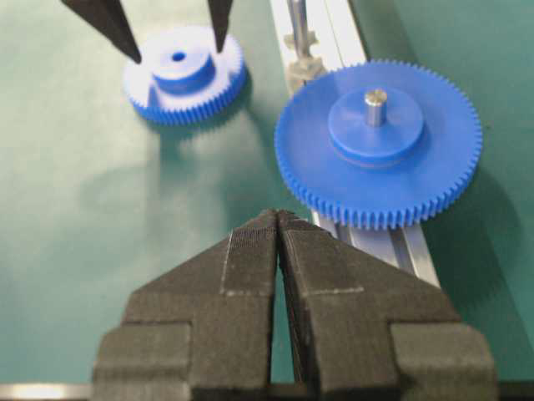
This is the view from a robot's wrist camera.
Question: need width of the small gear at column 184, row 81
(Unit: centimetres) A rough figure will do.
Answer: 10 centimetres

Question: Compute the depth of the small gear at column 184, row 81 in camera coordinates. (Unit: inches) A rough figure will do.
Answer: 16 inches

